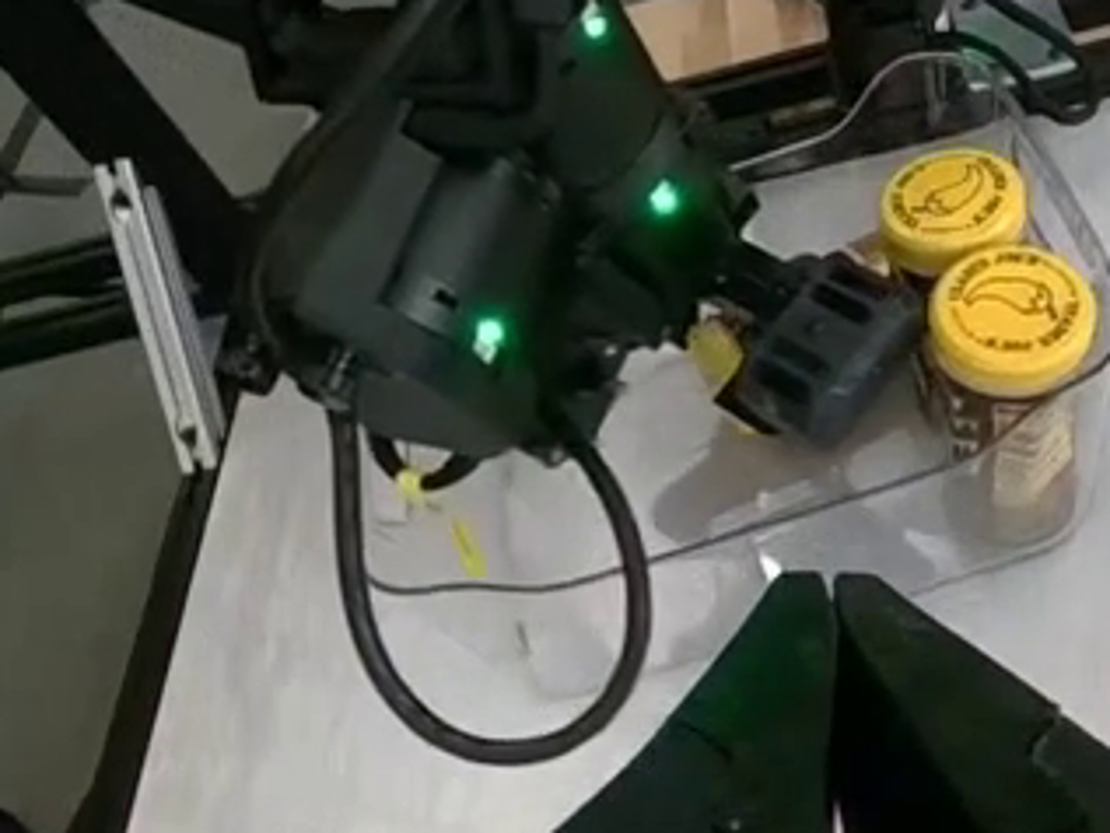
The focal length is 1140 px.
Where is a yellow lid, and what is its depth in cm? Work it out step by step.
Position in the image: (1010, 302)
Edges: (929, 322), (1094, 322)
Span in pixels = 1094 − 929 = 165 px
True span ≈ 4.9 cm
Distance from the camera = focal length × true span / span in pixels = 1140 × 4.9 / 165 = 33.9 cm
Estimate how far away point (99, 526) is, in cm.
60.5
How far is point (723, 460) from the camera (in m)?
0.470
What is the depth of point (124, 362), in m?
0.623
